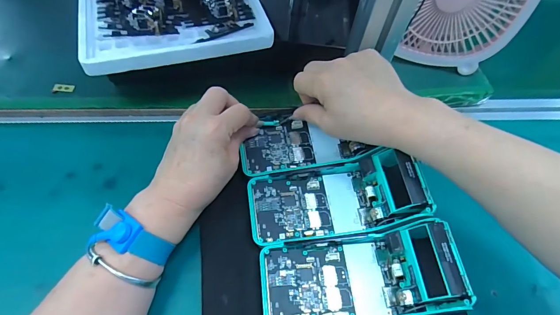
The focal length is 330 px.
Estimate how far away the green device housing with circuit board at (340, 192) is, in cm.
33.3
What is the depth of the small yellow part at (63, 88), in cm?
41.5
